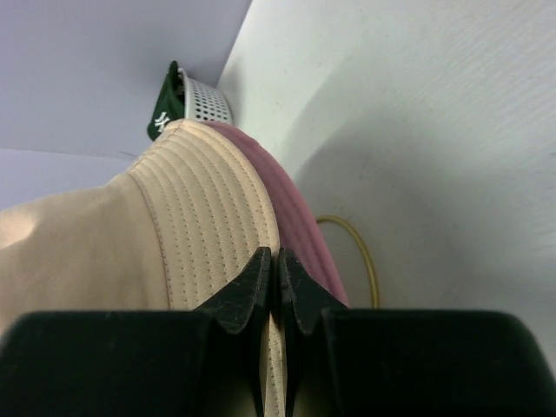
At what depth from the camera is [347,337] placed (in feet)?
0.104

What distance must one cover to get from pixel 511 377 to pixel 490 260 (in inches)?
6.64

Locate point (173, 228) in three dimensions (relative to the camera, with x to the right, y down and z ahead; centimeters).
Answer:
(-5.5, 1.1, 18.2)

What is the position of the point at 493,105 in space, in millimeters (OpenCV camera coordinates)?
(114, -53, 177)

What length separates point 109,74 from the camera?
683mm

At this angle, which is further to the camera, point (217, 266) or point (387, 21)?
point (387, 21)

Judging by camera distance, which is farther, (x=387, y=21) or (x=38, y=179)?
(x=38, y=179)

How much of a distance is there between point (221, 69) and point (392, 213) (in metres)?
0.584

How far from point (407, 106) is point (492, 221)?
99 millimetres

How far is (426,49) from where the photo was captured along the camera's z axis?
0.221m

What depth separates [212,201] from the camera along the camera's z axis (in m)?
0.181

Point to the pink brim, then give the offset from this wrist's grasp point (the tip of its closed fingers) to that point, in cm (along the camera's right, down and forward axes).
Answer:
(300, 217), offset (1.5, -1.3, 2.8)

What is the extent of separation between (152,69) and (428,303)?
680 millimetres

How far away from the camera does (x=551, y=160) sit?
0.151 m

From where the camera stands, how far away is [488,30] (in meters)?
0.183

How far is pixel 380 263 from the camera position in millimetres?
244

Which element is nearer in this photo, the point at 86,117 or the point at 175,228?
the point at 175,228

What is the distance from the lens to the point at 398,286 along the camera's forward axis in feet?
0.745
